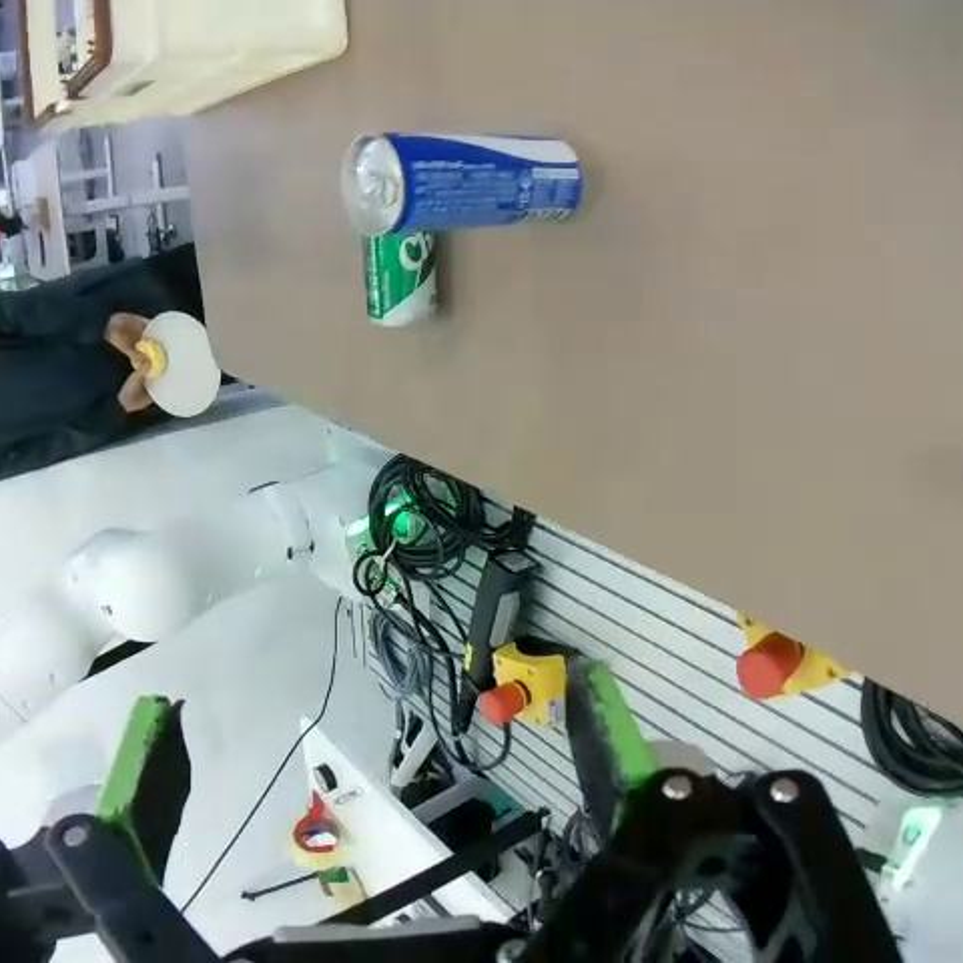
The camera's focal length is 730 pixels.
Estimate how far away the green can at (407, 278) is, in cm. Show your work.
Actual size ≈ 4.9 cm
Opposite edges: (366, 280), (435, 277)
Size in pixels = √((435 − 366)² + (280 − 277)²) = 69 px
Distance from the camera = focal length × actual size ÷ size in pixels = 730 × 4.9 ÷ 69 = 51.8 cm
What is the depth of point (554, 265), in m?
0.43
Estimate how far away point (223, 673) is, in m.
1.80
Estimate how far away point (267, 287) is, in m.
0.76
